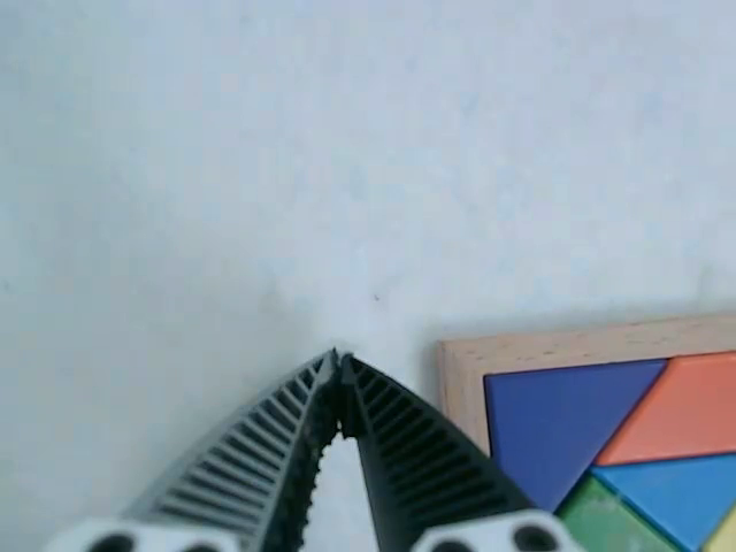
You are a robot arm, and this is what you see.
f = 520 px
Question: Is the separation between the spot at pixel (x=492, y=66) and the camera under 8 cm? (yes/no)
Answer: No.

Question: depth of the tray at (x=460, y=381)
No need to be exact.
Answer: About 14 cm.

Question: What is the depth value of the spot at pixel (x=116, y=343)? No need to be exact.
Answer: About 14 cm.

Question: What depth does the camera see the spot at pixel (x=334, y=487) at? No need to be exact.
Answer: About 14 cm.

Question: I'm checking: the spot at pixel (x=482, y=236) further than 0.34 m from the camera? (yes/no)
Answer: No.

